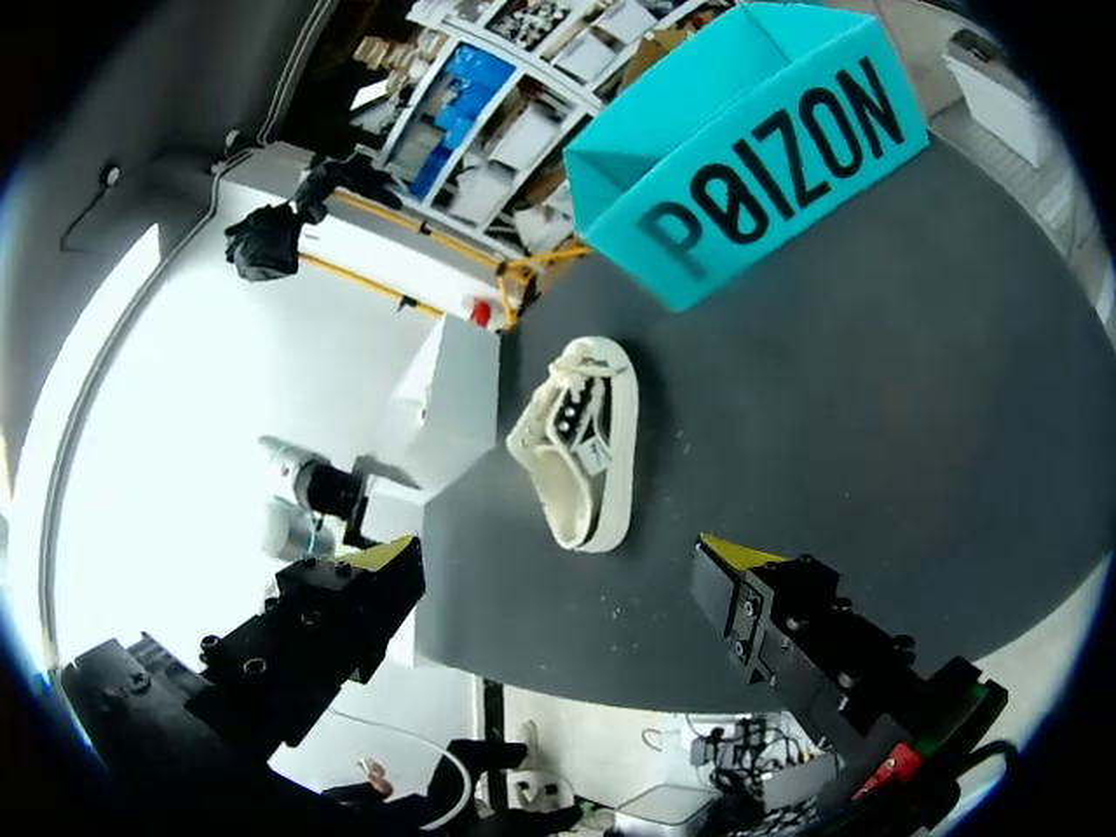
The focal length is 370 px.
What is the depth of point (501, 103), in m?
1.640
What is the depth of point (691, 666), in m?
0.246
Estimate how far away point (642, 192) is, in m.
0.269
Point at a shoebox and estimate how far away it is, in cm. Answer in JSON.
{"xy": [750, 147], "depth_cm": 21.6}
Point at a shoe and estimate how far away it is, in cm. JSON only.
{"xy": [579, 445], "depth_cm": 36.2}
